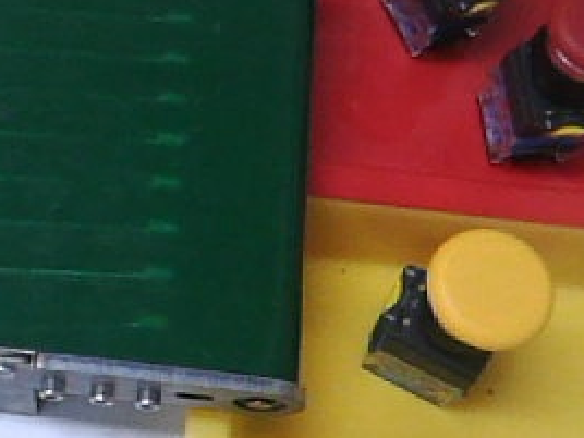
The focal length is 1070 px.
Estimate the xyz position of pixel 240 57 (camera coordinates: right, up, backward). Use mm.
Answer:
(-17, 52, -348)

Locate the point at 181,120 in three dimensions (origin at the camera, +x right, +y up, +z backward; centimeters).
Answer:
(-3.4, 3.1, -33.6)

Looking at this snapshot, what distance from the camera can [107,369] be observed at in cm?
30.2

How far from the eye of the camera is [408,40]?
0.439 meters

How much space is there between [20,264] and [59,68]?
66mm

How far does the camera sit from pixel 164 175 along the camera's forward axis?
0.328 meters

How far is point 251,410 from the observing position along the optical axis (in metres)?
0.328

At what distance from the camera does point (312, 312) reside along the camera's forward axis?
1.298 ft

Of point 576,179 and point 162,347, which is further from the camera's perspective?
point 576,179

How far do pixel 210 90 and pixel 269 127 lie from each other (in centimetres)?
2.2

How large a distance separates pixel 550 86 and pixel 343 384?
126 mm

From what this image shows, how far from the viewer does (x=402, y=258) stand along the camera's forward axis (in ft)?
1.332

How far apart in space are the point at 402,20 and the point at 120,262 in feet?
0.592

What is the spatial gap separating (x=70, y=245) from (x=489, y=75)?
0.206m

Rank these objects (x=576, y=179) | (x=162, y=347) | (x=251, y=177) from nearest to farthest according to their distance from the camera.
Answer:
(x=162, y=347) < (x=251, y=177) < (x=576, y=179)

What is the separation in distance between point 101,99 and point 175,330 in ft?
0.255

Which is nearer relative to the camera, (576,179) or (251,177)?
(251,177)

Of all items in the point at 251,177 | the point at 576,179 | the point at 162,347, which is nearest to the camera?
the point at 162,347

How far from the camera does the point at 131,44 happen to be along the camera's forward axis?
342mm

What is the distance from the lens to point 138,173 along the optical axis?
32.7 centimetres

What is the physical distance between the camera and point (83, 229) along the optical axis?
0.316 metres

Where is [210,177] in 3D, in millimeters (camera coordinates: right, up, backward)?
(-25, 13, -331)
